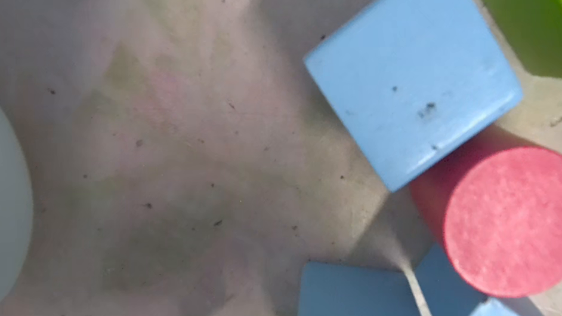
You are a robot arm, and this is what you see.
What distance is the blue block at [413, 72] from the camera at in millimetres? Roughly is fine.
approx. 73 millimeters

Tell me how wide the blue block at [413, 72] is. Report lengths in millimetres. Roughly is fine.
approx. 30 millimeters

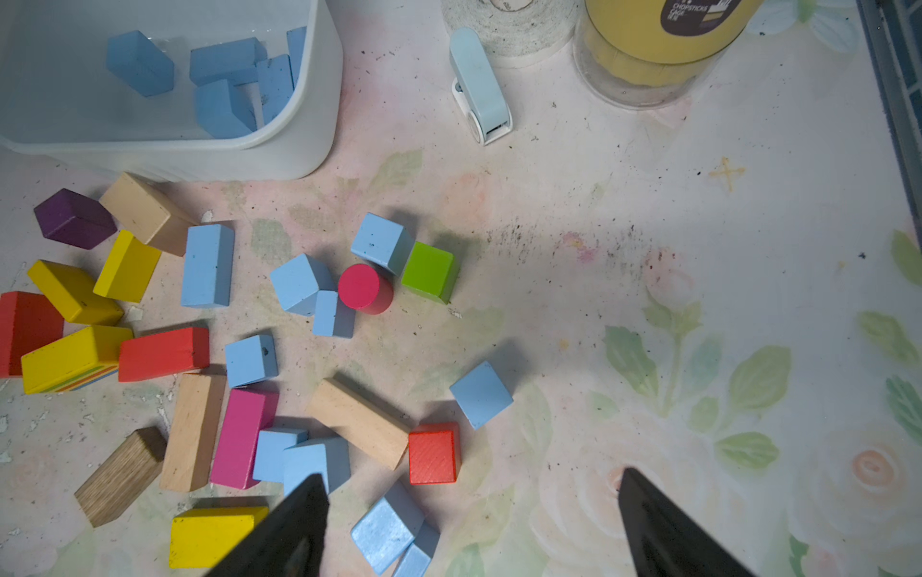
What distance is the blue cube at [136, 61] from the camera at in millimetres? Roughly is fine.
approx. 274 millimeters

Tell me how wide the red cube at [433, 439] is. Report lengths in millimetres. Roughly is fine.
approx. 32 millimeters

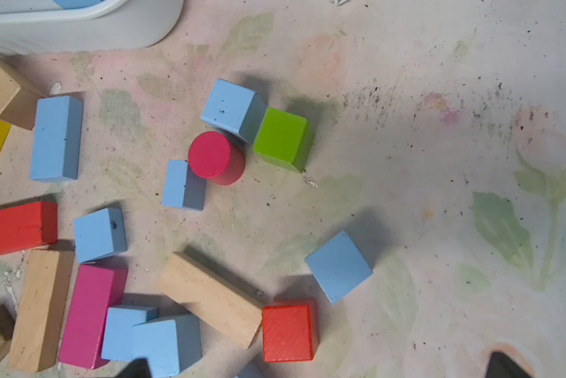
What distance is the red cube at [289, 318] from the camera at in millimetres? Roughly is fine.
approx. 214 millimeters

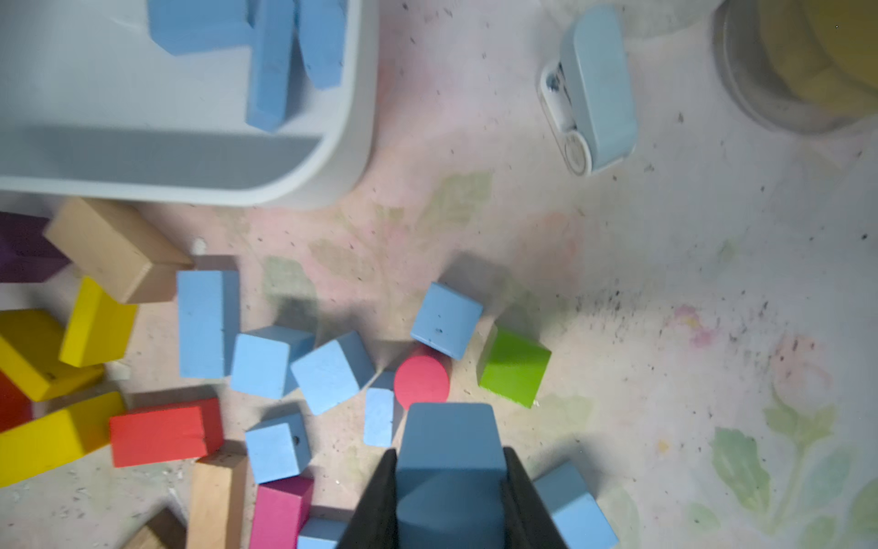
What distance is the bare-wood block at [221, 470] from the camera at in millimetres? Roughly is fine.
approx. 186 millimeters

